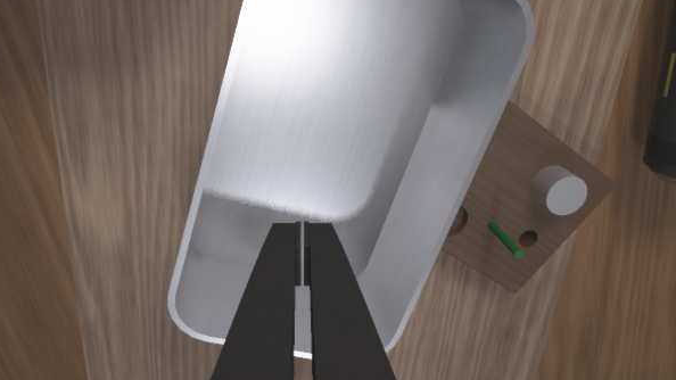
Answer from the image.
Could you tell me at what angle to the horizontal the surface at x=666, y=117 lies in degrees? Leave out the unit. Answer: 87
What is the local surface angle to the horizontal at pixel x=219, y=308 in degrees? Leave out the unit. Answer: 90
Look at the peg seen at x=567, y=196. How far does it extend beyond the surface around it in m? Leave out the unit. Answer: 0.015
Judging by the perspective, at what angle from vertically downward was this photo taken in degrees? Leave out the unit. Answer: 27
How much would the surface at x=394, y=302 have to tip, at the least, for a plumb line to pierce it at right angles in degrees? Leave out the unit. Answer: 90
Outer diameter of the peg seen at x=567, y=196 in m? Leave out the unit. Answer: 0.021
